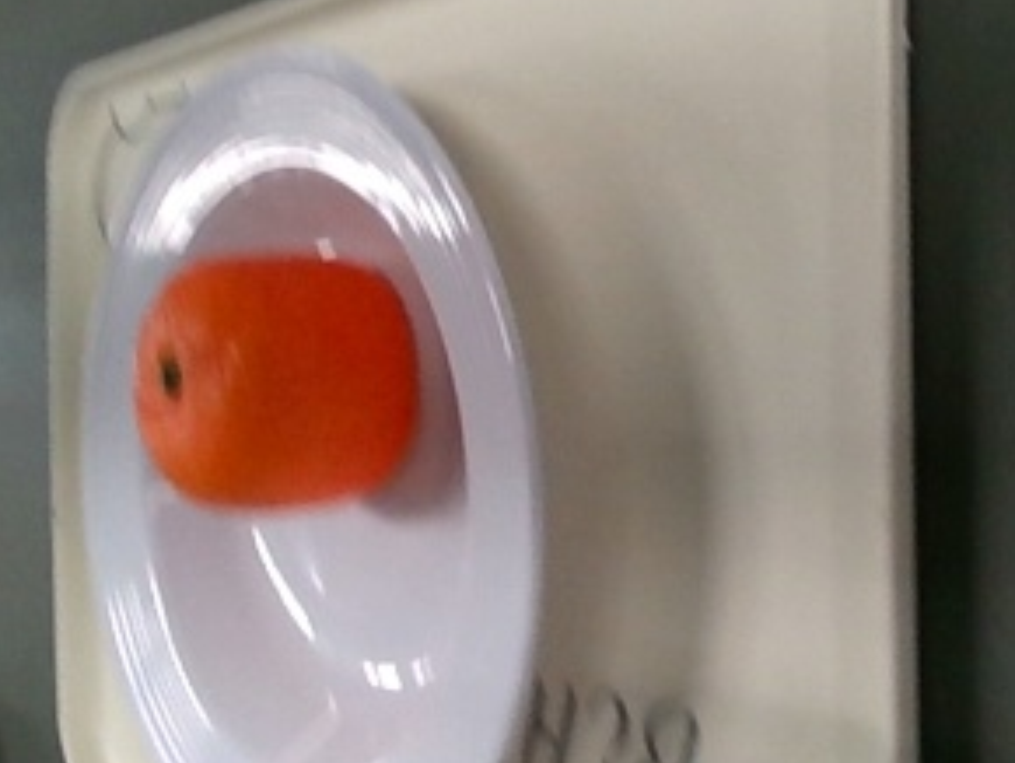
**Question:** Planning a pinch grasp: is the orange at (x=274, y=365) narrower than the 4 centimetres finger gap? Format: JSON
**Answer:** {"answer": false}

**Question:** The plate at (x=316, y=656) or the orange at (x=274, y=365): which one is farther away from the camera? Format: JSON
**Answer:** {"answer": "plate"}

